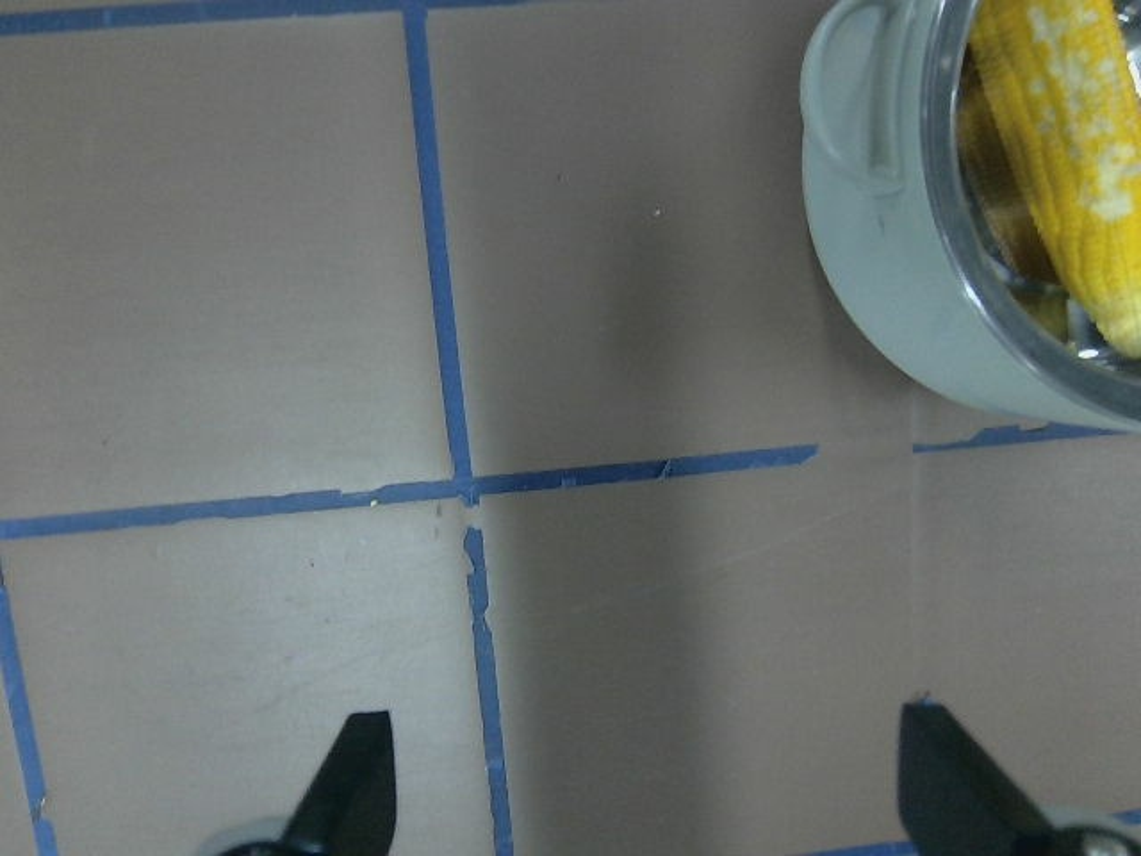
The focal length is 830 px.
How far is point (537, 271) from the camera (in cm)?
41.0
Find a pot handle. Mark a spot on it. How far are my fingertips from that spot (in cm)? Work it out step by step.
Where the fingertips would meet: at (639, 727), depth ≈ 16.0 cm
Pot handle: at (878, 170), depth ≈ 29.5 cm
Forward = object depth - fingertip depth = 29.5 - 16.0 = 13.5 cm
Right of the fingertips ≈ 9.6 cm
Down from the fingertips ≈ -15.1 cm
Distance = sqrt(forward^2 + right^2 + down^2) = sqrt(13.5^2 + 9.6^2 + (-15.1)^2) = 22.4 cm
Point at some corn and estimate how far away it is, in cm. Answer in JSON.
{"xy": [1052, 63], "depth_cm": 32.1}
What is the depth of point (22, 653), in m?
0.419
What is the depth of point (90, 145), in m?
0.385
